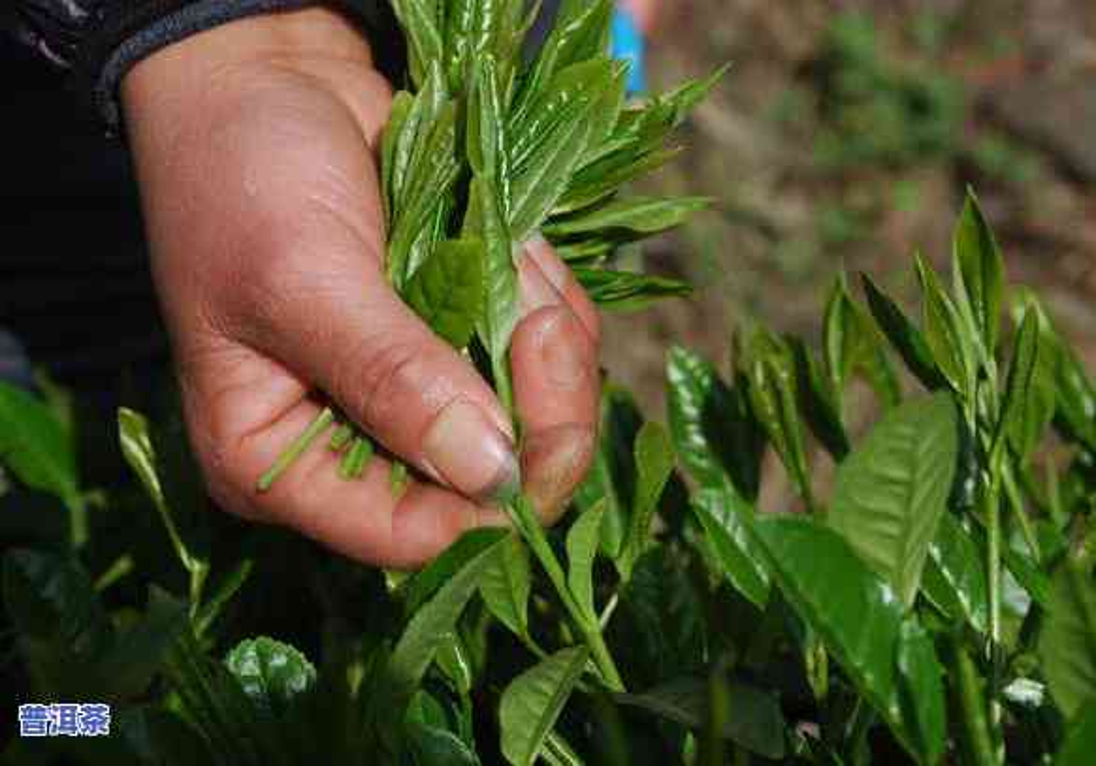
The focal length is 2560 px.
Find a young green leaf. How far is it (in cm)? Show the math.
Position in the image: (842, 608)
Opposite edges: (782, 518), (919, 751)
Size in pixels = √((919 - 782)² + (751 - 518)²) = 270 px
Real size ≈ 5.7 cm
Depth = focal length × real size / size in pixels = 2560 × 5.7 / 270 = 54.0 cm
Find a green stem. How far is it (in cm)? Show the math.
Position in the image: (993, 584)
Opposite edges: (991, 460), (995, 731)
Size in pixels = √((995 - 991)² + (731 - 460)²) = 271 px
Real size ≈ 6.3 cm
Depth = focal length × real size / size in pixels = 2560 × 6.3 / 271 = 59.5 cm
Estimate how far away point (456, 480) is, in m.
0.63
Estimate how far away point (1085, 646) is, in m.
0.51
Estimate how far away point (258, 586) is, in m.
0.73
